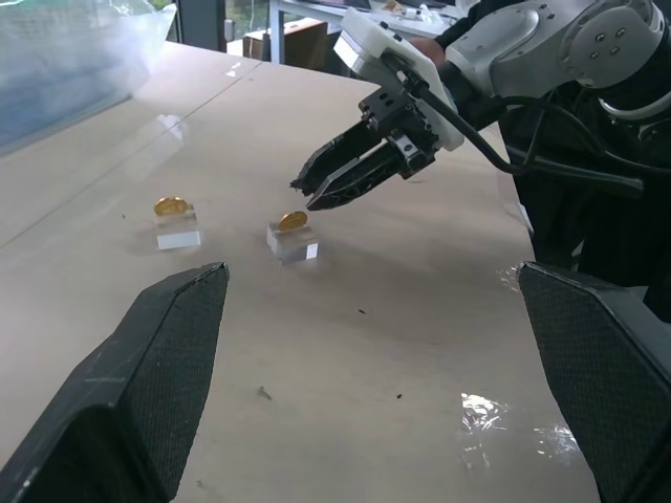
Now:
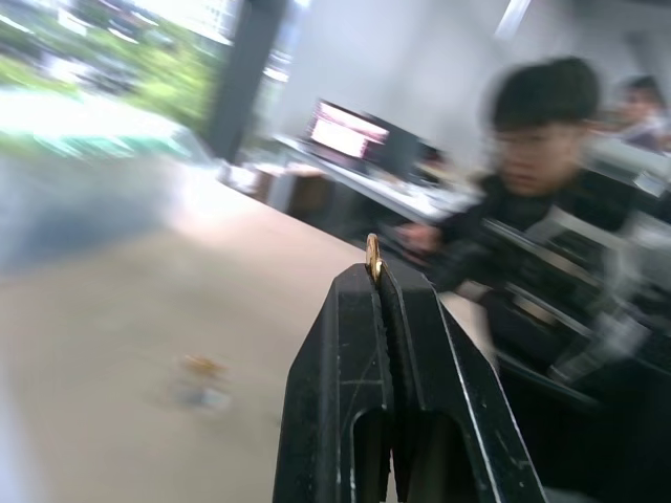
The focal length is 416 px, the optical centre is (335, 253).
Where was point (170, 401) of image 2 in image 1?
[148, 247]
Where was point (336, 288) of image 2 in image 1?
on the gripper
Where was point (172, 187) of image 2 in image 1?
[121, 48]
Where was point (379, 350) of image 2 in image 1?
on the gripper
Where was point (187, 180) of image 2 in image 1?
[135, 37]
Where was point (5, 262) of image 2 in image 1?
out of view
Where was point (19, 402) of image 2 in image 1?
out of view
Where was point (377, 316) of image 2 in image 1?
on the gripper
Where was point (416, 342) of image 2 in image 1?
on the gripper
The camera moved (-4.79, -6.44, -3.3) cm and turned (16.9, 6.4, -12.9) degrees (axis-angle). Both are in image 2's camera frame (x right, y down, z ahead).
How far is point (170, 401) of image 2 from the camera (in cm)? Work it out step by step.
In image 1: (148, 247)
Lens distortion: small
With the camera's turn undone = (148, 247) rotated by (-16.9, -6.4, 12.9) degrees = (76, 323)
Parallax in x = 76 - 170 = -94 px
Pixels from centre = 76 - 335 = -259 px
Depth = (focal length · move right - pixels from centre · move ahead) / parallax = (416 · (-4.79) - (-259) · (-3.3)) / (-94) = (-1992.64 - 854.7) / (-94) = -2847.34 / (-94) = 30.3 cm
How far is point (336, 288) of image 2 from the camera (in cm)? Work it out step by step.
In image 1: it moves with the camera, so can't triangulate
Depth ≈ 7.9 cm
